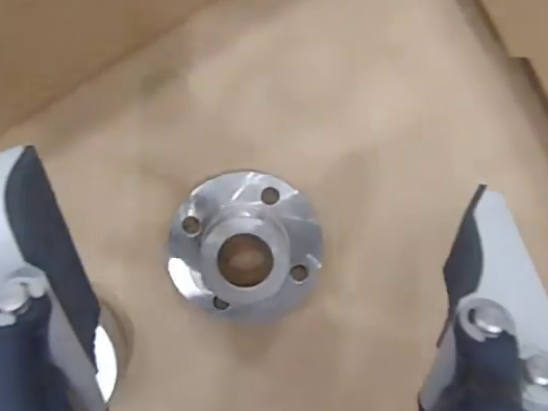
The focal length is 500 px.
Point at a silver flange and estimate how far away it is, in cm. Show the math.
Pixel: (247, 254)
Endpoints: (175, 215), (316, 276)
Apparent size = √((316 - 175)² + (276 - 215)²) = 154 px
Physical size ≈ 5.7 cm
Depth = focal length · physical size / apparent size = 500 · 5.7 / 154 = 18.5 cm
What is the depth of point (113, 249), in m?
0.188
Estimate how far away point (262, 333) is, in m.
0.193
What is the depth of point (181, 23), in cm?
17.9
